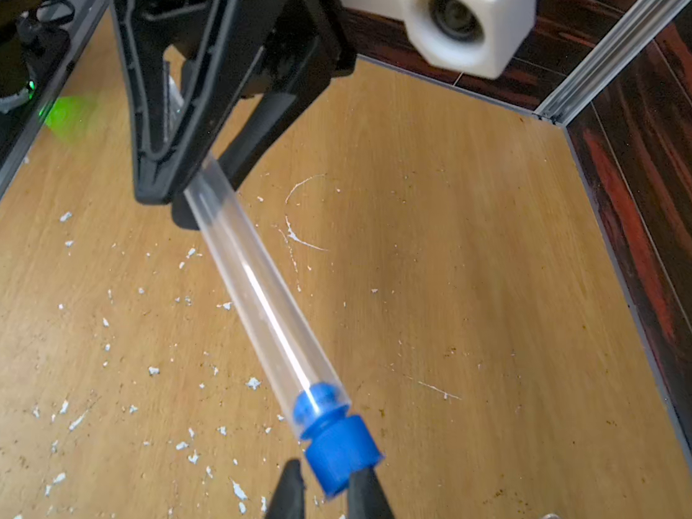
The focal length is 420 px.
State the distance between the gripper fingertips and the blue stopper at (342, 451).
0.3 inches
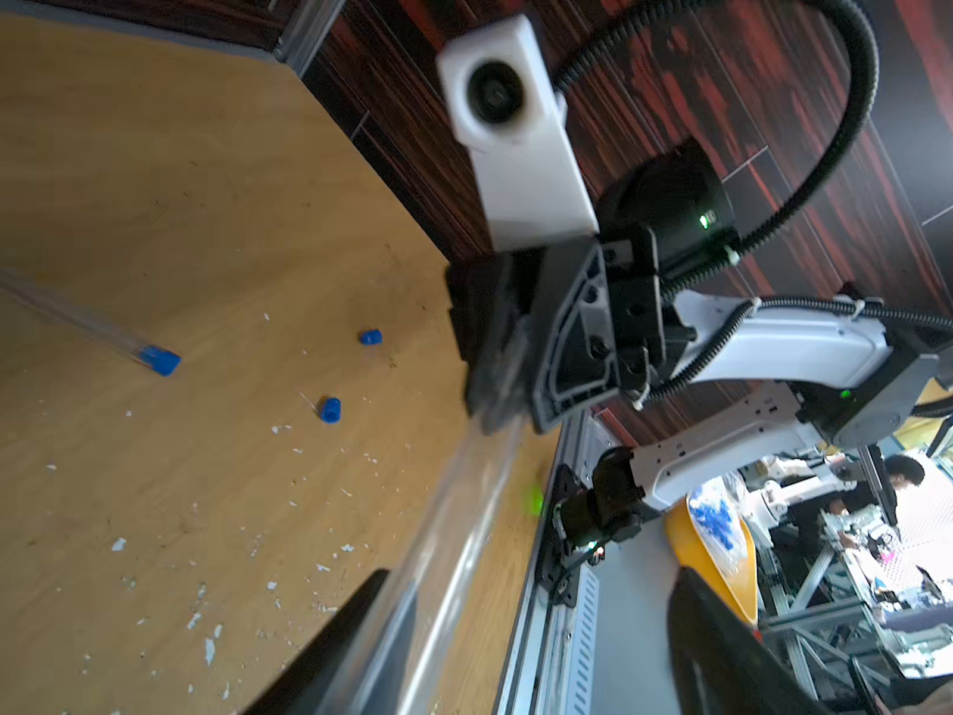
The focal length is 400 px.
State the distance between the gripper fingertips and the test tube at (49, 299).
14.9 inches
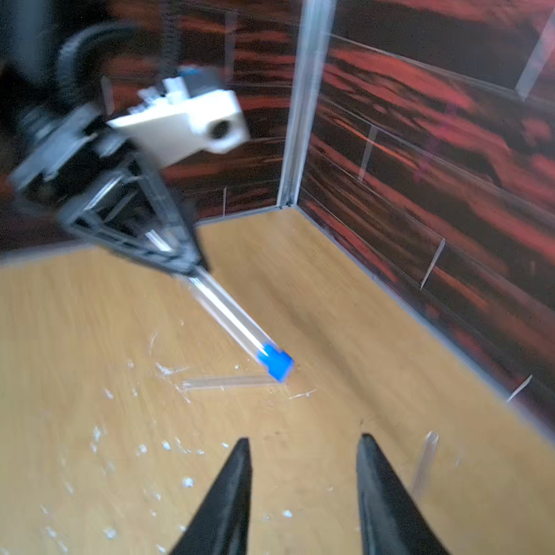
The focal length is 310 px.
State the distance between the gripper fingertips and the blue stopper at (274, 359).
3.7 inches
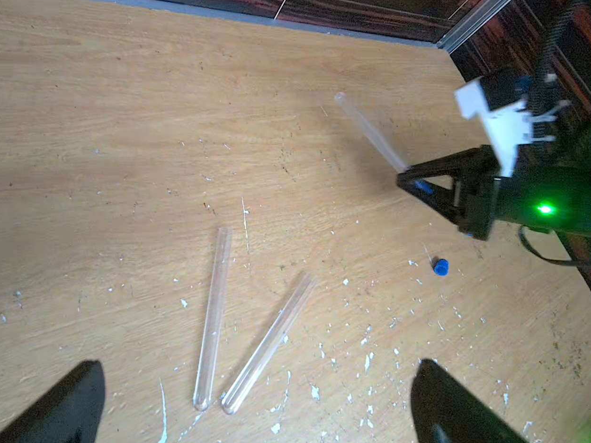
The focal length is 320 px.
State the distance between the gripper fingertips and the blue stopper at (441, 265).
17.2 inches
